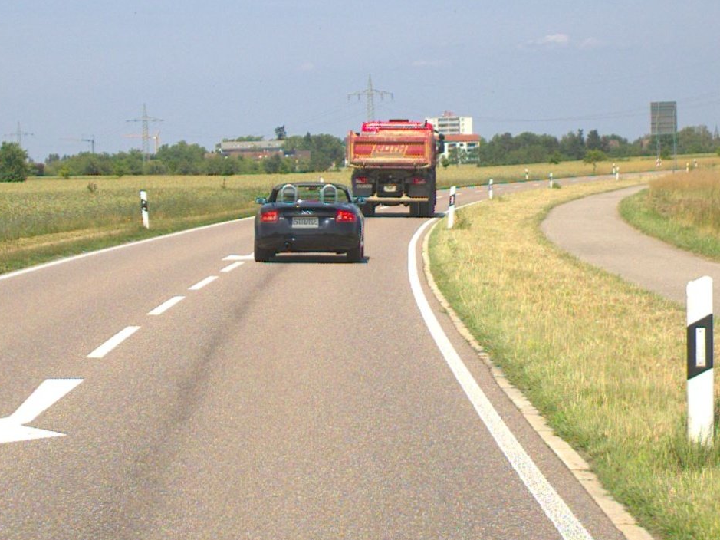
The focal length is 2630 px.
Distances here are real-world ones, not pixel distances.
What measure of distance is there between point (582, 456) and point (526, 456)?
295 mm

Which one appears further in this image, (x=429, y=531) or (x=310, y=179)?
(x=310, y=179)

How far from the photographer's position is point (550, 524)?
11.4 metres

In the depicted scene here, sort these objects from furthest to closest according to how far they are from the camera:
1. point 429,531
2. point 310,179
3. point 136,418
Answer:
point 310,179 > point 136,418 > point 429,531

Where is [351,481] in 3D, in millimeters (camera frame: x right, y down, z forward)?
(-41, 1021, 12831)

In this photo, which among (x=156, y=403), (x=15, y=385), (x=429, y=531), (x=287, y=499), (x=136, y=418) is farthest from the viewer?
(x=15, y=385)

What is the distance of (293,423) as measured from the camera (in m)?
15.6

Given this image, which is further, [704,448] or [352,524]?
[704,448]

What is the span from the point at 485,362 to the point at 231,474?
7.50 metres

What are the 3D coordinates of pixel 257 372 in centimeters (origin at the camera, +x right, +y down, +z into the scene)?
(-75, 74, 1920)

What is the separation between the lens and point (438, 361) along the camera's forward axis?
20.6 metres

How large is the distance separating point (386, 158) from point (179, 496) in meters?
67.4

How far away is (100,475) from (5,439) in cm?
176

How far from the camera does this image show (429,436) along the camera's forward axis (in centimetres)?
1496

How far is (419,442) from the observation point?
47.9 ft

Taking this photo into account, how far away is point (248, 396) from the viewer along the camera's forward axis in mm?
17523

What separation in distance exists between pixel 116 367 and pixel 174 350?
186 centimetres

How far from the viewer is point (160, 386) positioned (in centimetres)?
1823

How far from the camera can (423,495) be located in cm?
1230

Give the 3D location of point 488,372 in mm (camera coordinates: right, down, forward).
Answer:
(952, 748, 19468)

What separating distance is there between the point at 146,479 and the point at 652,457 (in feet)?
8.53

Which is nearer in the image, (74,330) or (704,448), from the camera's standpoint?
(704,448)

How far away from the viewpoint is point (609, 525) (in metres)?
11.5
